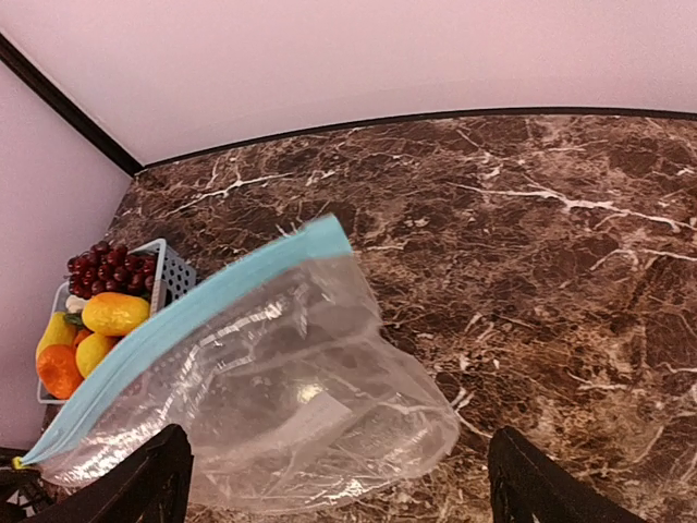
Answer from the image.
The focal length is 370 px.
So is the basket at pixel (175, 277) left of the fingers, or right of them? left
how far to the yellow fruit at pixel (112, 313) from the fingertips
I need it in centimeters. 40.2
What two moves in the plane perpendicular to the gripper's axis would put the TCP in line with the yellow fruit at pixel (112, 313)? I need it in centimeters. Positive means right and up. (-27.2, -13.6)
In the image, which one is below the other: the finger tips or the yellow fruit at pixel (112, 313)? the finger tips
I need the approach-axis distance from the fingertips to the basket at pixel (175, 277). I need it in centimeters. 34.1
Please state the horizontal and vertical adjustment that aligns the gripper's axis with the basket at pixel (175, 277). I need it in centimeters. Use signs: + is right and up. (-21.4, -12.7)
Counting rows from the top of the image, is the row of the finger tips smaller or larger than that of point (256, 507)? smaller
